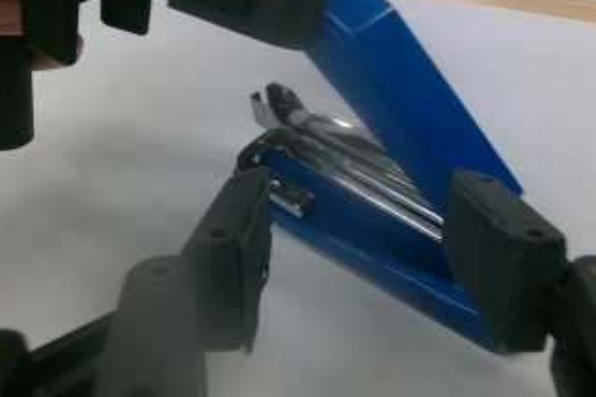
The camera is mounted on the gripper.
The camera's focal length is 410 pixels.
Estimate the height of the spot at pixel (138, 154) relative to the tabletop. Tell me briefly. Measured up from the tabletop, the spot at pixel (138, 154) is at 0.000 m.
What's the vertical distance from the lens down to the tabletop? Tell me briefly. The camera is 0.131 m above the tabletop.
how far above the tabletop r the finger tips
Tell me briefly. The tool tip's height over the tabletop is 0.049 m.
